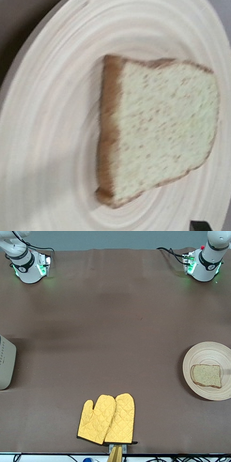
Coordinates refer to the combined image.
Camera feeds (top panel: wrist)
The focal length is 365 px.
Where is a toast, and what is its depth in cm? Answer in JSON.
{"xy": [162, 124], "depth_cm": 30.9}
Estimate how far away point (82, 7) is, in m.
0.23
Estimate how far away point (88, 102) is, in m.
0.27
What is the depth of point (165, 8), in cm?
29.8
